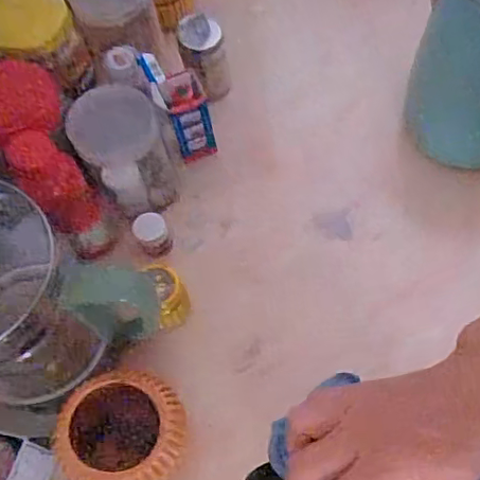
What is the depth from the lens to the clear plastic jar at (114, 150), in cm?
63.2
